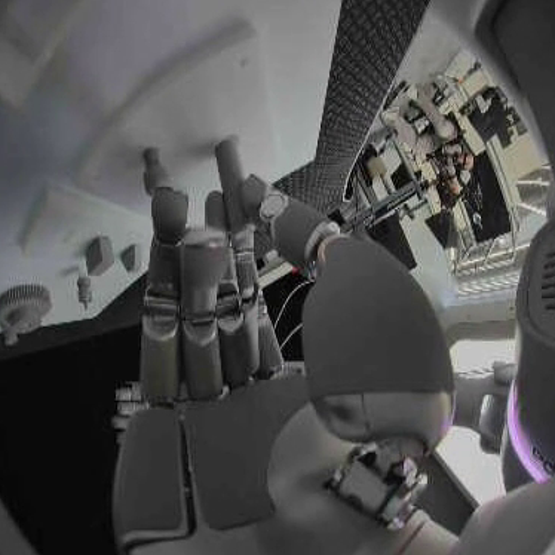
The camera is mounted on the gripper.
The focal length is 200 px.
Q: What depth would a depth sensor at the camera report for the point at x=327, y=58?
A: roughly 9.4 cm
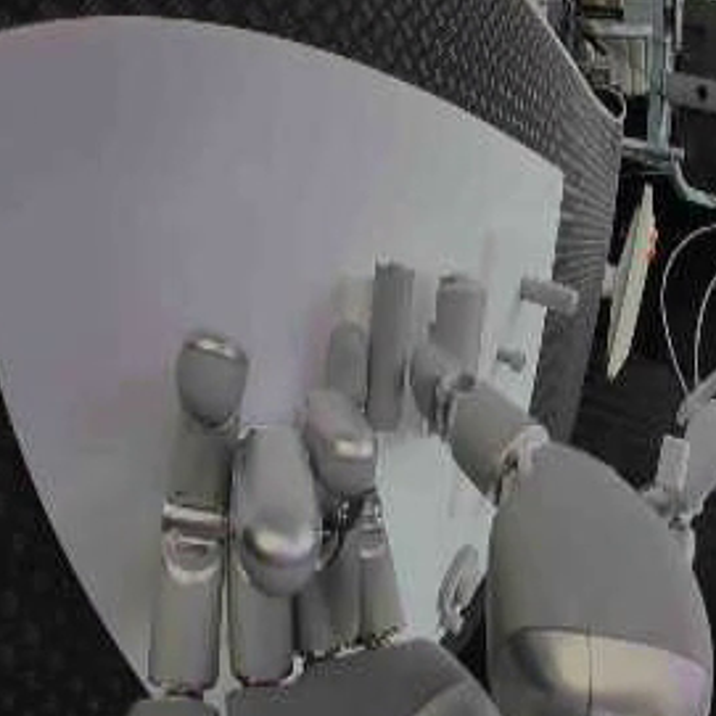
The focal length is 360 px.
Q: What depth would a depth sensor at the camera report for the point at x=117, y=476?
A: roughly 9.0 cm
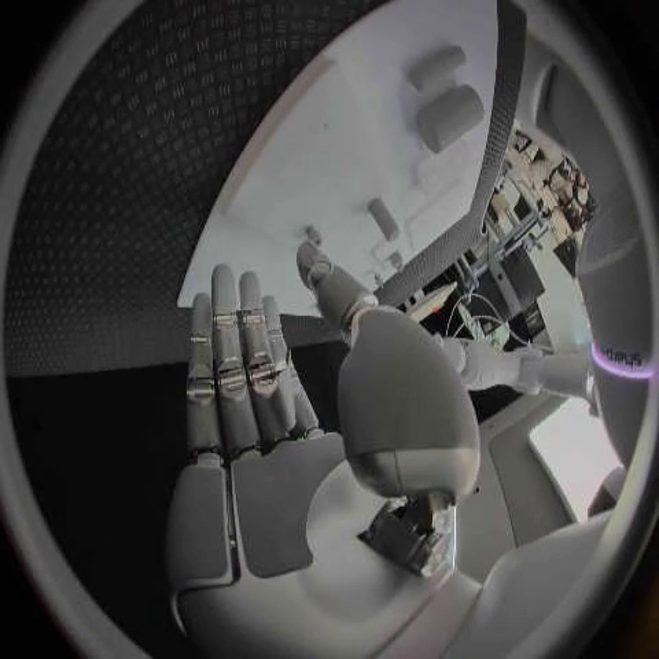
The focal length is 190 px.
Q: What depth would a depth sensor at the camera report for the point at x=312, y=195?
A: roughly 13.7 cm
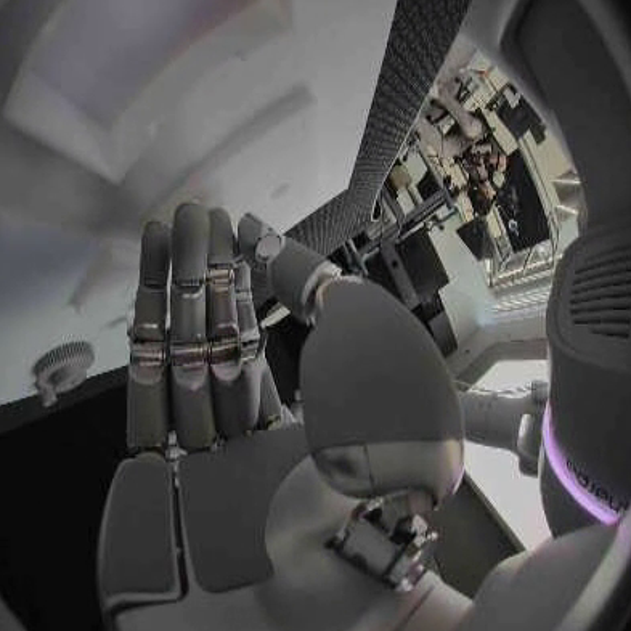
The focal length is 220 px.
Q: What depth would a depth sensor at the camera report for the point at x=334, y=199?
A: roughly 26.6 cm
